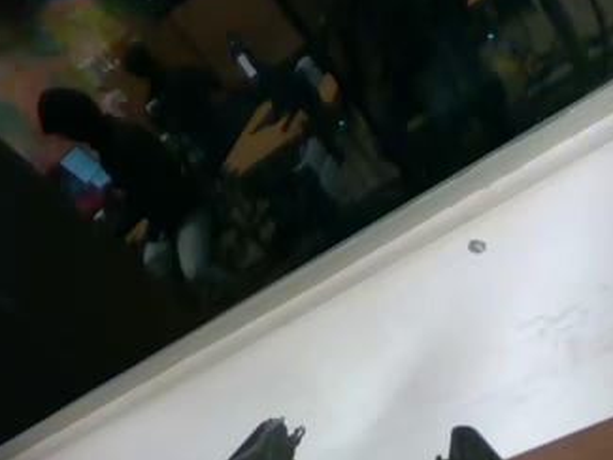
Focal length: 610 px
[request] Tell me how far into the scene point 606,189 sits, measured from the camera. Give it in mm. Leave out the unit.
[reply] 580
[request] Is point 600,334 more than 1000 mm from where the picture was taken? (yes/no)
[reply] no
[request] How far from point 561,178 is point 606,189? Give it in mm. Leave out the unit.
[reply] 48
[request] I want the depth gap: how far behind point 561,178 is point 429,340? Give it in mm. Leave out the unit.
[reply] 132
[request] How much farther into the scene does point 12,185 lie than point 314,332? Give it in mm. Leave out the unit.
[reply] 826
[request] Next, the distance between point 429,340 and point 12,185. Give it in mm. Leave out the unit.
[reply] 1214
